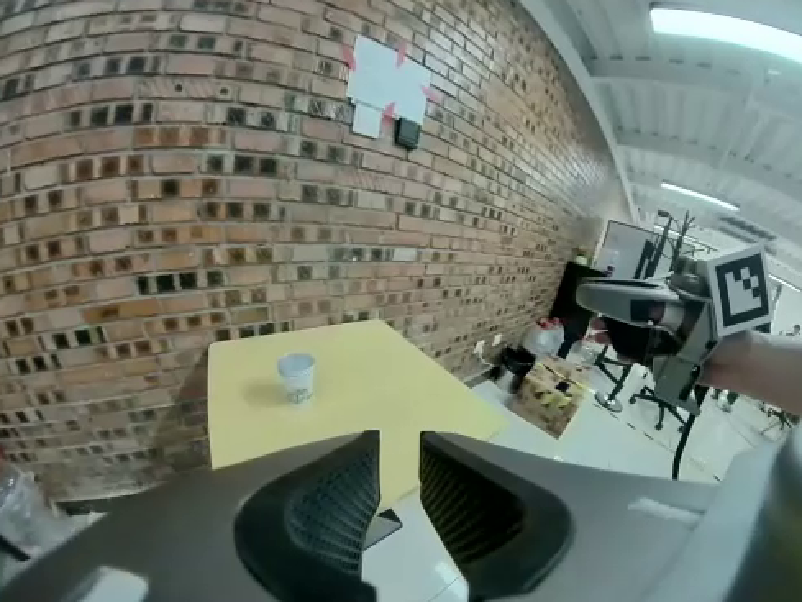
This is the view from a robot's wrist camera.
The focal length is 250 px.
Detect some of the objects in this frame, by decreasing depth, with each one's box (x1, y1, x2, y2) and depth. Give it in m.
clear plastic bottle: [564, 331, 602, 376], 2.001 m
clear plastic bag: [522, 318, 564, 358], 1.933 m
black trash bin: [495, 346, 535, 394], 1.763 m
cardboard box: [510, 359, 584, 438], 1.471 m
white paper sheet: [351, 102, 384, 138], 0.632 m
white paper cup: [277, 353, 315, 404], 0.513 m

